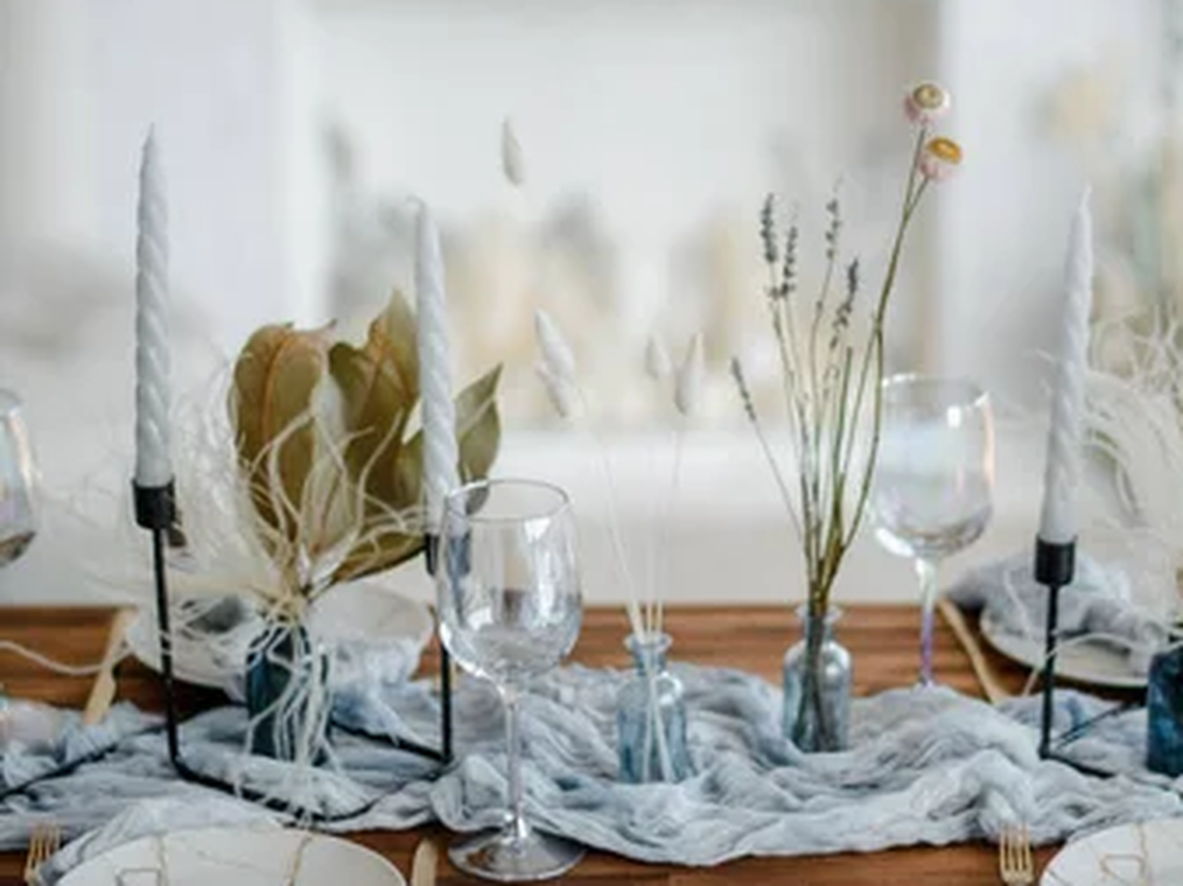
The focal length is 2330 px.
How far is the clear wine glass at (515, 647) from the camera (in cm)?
136.9
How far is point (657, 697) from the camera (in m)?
1.50
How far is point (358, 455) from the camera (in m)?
1.56
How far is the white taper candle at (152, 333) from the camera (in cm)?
145.3
